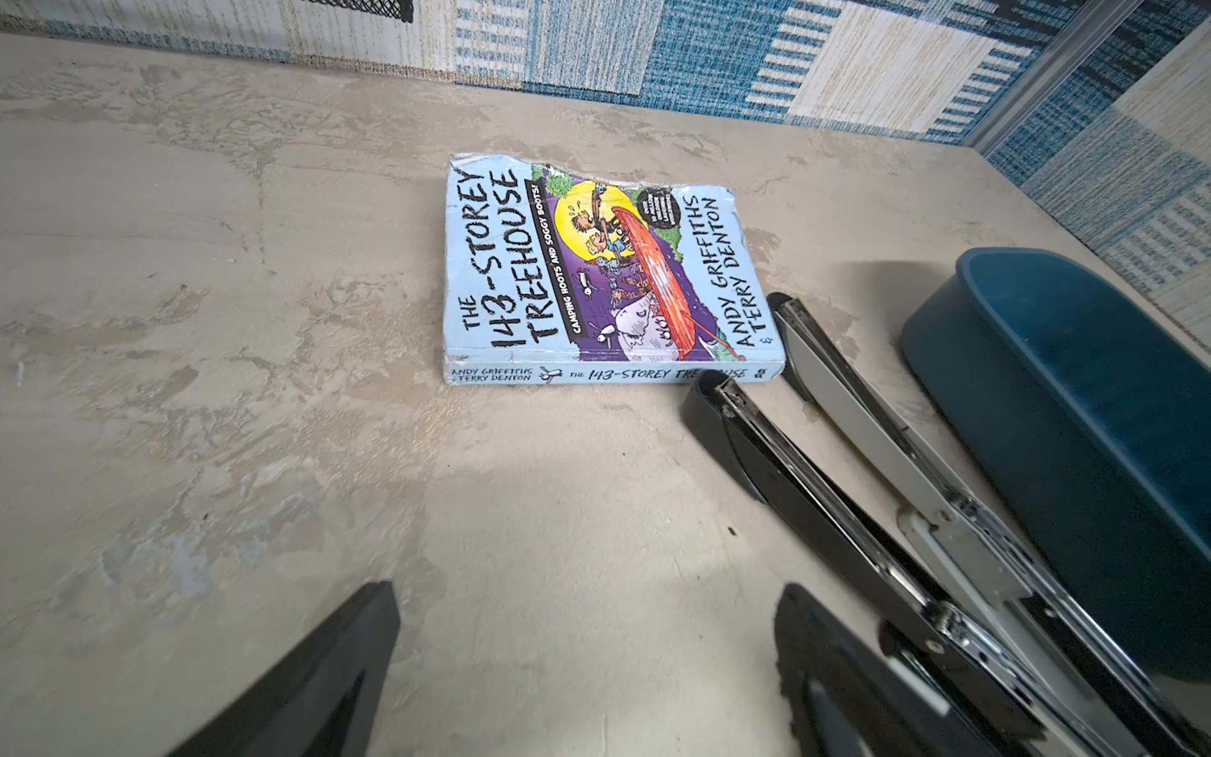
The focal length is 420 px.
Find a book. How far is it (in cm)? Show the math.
Location: (603, 285)
Edges: (446, 269), (754, 269)
Size in the image = 754 - 446 = 308 px
Real size ≈ 19.3 cm
Distance = focal length × real size / size in the image = 420 × 19.3 / 308 = 26.3 cm
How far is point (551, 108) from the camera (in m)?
0.39
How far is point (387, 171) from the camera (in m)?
0.29
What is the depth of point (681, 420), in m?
0.24
